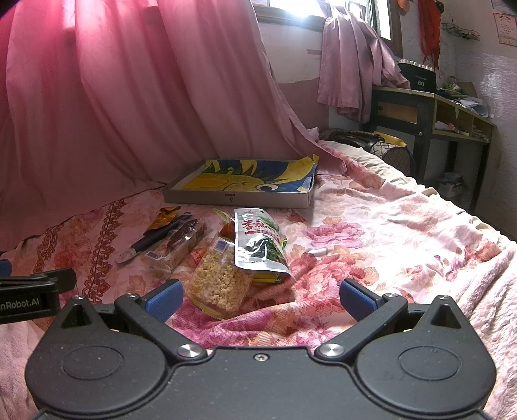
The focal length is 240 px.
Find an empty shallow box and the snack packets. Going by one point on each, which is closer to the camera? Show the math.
Empty shallow box: at (239, 199), depth: about 51.1 cm
Snack packets: at (223, 255), depth: about 33.0 cm
Compare the depths: 33.0 < 51.1
Closer: snack packets
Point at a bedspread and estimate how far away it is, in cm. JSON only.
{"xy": [372, 233], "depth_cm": 43.1}
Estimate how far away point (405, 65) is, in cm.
72.6
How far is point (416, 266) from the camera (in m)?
0.325
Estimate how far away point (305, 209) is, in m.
0.520
